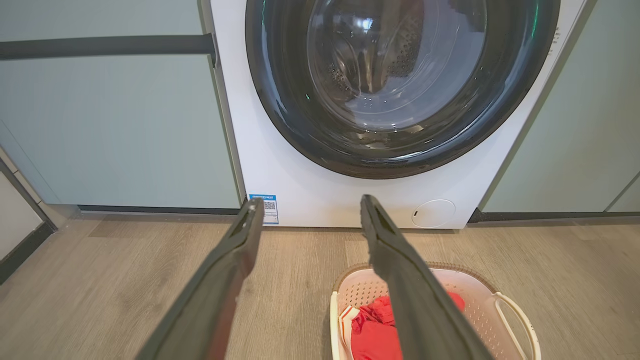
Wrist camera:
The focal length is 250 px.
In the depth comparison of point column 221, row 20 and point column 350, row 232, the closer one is point column 221, row 20.
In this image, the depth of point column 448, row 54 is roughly 16.8 inches.
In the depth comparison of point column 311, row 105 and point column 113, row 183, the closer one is point column 311, row 105.
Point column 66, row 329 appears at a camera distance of 19.0 inches.
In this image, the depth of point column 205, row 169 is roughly 22.6 inches.
